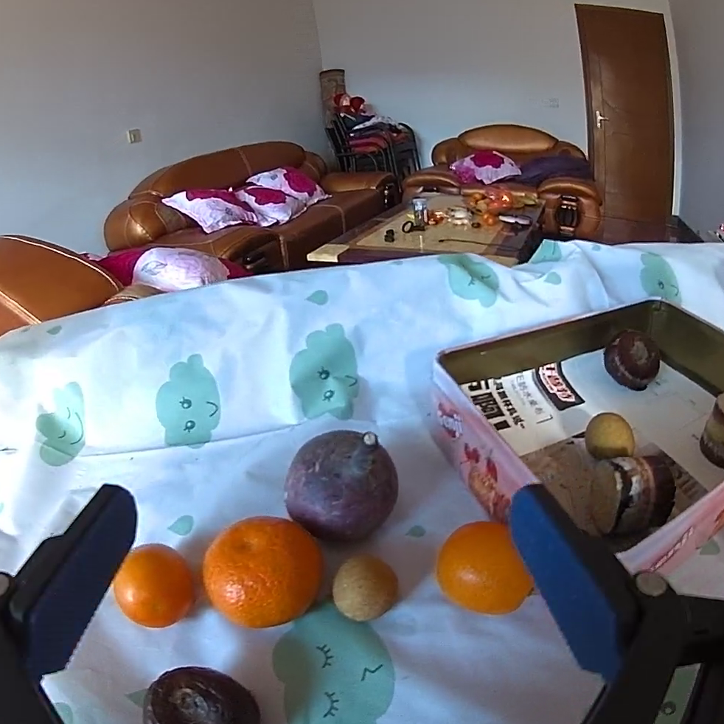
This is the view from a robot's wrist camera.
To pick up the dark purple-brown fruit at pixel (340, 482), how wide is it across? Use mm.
Best guess: 47 millimeters.
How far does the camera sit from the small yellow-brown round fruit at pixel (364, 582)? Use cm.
15.2 centimeters.
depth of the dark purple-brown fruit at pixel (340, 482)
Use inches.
Close to 6.9 inches.
